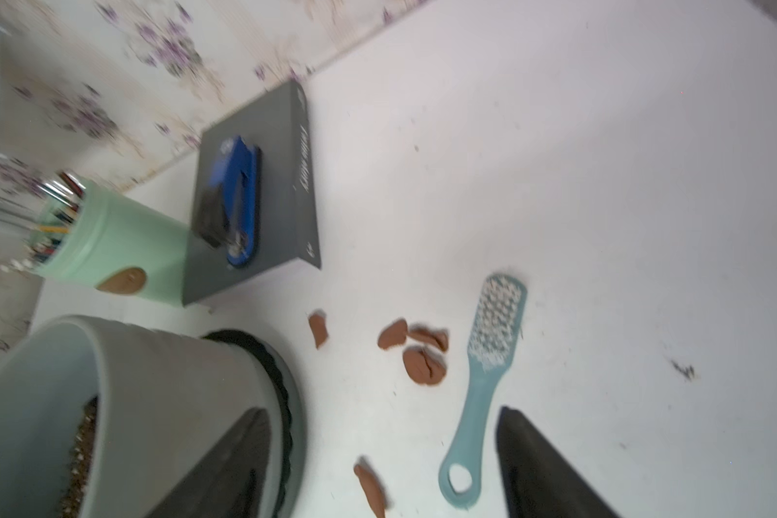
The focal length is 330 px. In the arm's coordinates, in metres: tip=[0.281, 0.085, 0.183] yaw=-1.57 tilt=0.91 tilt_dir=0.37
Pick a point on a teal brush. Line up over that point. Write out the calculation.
Teal brush: pixel (495, 330)
Where the gripper would land: (474, 398)
Error right in the picture ≈ 0.020 m
Error up in the picture ≈ 0.047 m
Picture right, in the arm's axes = (cos(yaw), sin(yaw)) = (cos(-1.57), sin(-1.57)) = (0.001, -1.000)
Picture up, in the arm's axes = (-sin(yaw), cos(yaw)) = (1.000, 0.001)
Move = error right × picture right + error up × picture up = 0.020 × (0.001, -1.000) + 0.047 × (1.000, 0.001) = (0.047, -0.020) m
Goal = tip + move = (0.281, 0.085) + (0.047, -0.020) = (0.328, 0.065) m
Length of the move = √(0.047² + (-0.020)²) = 0.051 m
Already lined up (within 0.02 m)? 0.051 ≥ 0.02, so no
